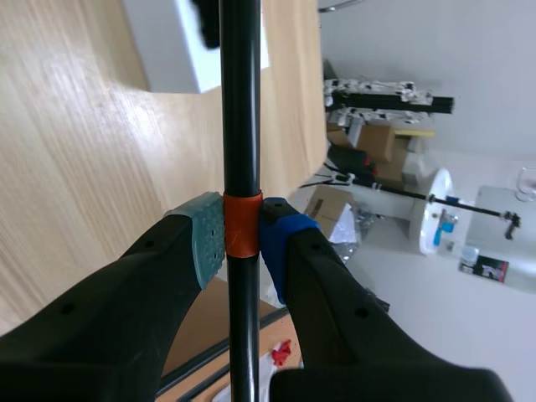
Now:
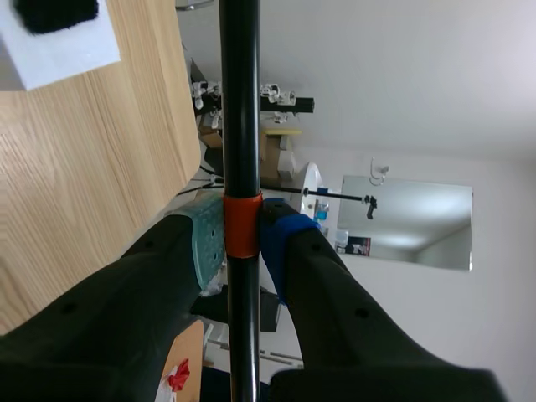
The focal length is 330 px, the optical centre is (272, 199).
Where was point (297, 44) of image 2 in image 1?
[441, 39]
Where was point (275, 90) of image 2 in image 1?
[410, 88]
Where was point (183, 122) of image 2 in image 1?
[313, 119]
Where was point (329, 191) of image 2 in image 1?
[460, 201]
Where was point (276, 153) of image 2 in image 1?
[403, 155]
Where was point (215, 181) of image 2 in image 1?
[336, 178]
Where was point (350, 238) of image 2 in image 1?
[480, 257]
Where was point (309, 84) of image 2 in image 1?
[448, 83]
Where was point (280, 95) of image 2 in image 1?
[415, 94]
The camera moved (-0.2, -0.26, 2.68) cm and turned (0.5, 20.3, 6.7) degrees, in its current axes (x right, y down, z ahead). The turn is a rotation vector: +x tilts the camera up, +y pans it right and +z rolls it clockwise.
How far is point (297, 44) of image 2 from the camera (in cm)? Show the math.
In image 1: (441, 39)
Lens distortion: small
Corrected for the turn = (441, 39) rotated by (-0.5, -20.3, -6.7) degrees = (294, 47)
Parallax in x = 294 - 297 = -3 px, too small to triangulate
Depth by eye ~ 157.2 cm
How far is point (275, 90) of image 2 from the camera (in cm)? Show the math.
In image 1: (410, 88)
Lens distortion: small
Corrected for the turn = (410, 88) rotated by (-0.5, -20.3, -6.7) degrees = (273, 91)
Parallax in x = 273 - 275 = -2 px, too small to triangulate
Depth by eye ~ 168.0 cm
